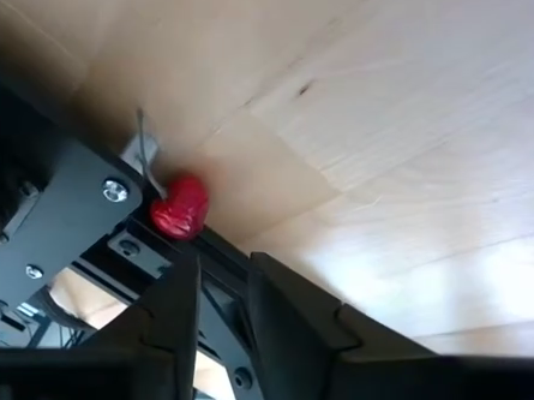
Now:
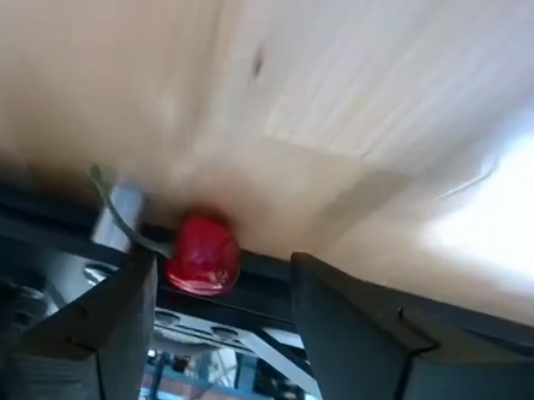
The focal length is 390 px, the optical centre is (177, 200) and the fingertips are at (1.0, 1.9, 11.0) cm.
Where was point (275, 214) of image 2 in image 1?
[239, 196]
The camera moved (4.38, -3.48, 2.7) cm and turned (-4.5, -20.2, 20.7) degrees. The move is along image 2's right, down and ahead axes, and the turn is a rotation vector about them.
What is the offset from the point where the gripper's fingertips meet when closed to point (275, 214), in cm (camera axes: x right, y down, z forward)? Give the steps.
Match in image 1: (239, 196)
Lens distortion: small
With the camera's turn undone = (239, 196) rotated by (4.5, 20.2, -20.7) degrees = (380, 111)
Parallax in x = 380 - 275 = 105 px
Pixels from centre = 380 - 177 = 203 px
Depth = (focal length · move right - pixels from centre · move ahead) / parallax = (390 · 4.38 - 203 · 2.7) / 105 = (1708.2 - 548.1) / 105 = 1160.1 / 105 = 11.0 cm
Right of the camera = (x - centre x) · depth / focal length = (275 - 177) · 11.0 / 390 = 2.8 cm
Down from the camera = (y - centre y) · depth / focal length = (214 - 200) · 11.0 / 390 = 0.4 cm
From the fingertips = (right, down, depth) - fingertips = (2.8, 0.4, 11.0) - (1.0, 1.9, 11.0) = (1.8, -1.5, 0.0) cm
Between the fingers? maybe
